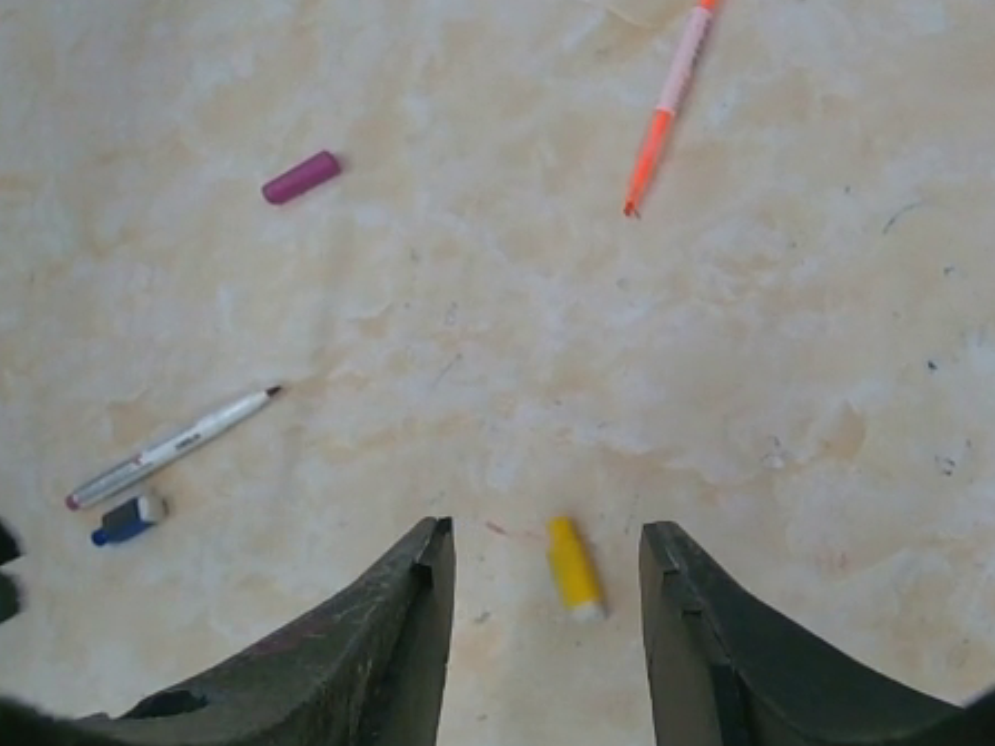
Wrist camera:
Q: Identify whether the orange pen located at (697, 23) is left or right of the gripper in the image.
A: right
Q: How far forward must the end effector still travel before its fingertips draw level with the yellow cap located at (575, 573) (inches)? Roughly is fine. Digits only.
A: 3
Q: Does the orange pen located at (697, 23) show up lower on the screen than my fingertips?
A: No
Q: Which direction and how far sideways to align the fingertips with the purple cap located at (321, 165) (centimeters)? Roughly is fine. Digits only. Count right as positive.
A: -12
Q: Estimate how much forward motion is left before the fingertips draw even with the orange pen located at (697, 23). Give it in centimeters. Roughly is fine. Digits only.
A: 29
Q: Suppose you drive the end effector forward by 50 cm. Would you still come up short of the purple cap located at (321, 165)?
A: No
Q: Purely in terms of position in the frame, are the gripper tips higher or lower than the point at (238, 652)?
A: Higher
